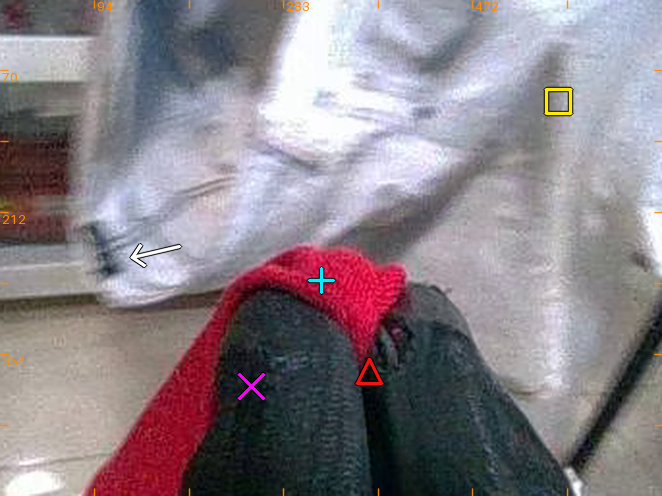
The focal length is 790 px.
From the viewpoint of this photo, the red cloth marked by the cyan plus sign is 82mm away.
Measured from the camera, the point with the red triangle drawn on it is 77mm away.
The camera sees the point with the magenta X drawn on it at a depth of 68mm.
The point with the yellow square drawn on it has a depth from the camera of 545mm.
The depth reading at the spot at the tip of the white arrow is 504mm.
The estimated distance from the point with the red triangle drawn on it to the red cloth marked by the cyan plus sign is 11mm.
